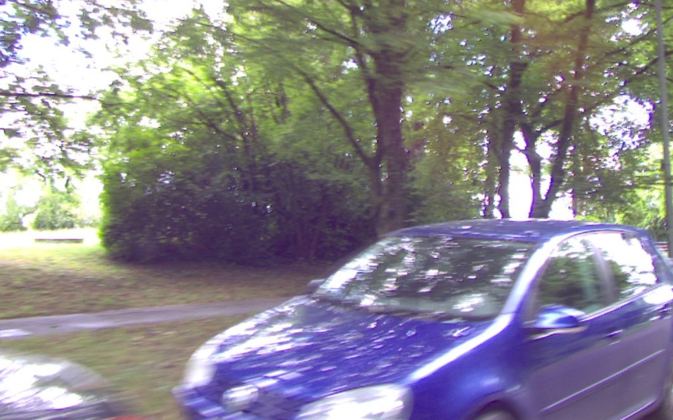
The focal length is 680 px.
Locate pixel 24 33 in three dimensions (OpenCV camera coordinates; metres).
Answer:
(-2.43, -1.32, 5.06)

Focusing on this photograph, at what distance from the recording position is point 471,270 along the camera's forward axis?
5.29m

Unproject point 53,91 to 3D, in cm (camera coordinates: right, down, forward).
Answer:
(-596, -241, 1378)

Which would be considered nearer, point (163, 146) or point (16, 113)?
point (16, 113)

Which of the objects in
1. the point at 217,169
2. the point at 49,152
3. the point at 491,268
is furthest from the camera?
the point at 217,169

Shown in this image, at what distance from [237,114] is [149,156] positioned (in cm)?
273

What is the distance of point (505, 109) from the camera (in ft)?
40.1

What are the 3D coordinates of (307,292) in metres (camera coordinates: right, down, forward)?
(-0.20, 0.53, 4.56)

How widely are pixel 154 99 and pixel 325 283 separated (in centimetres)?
1553

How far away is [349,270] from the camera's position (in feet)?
15.7

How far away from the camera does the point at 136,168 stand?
54.4 ft

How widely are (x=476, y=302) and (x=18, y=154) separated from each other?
13932 mm

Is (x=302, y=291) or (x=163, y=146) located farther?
(x=163, y=146)

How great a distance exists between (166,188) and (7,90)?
177 inches

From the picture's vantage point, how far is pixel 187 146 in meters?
16.8

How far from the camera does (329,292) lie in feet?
15.4

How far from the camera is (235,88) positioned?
705 inches

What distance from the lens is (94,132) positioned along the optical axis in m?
16.3

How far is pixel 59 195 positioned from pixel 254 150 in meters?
48.0

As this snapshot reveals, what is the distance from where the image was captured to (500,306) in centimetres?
589

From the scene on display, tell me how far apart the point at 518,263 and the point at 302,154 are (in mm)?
14785

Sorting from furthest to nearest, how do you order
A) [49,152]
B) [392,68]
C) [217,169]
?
[217,169] → [49,152] → [392,68]

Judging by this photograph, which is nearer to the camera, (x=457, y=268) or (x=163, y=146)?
(x=457, y=268)
